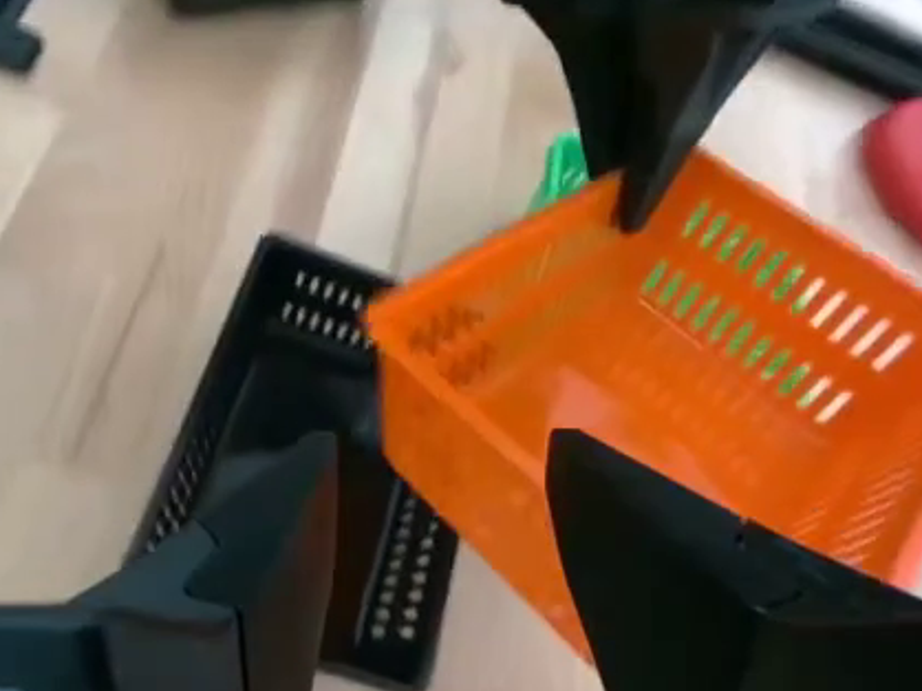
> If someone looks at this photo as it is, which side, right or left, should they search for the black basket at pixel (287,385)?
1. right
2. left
2
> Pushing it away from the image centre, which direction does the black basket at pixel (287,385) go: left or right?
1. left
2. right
1
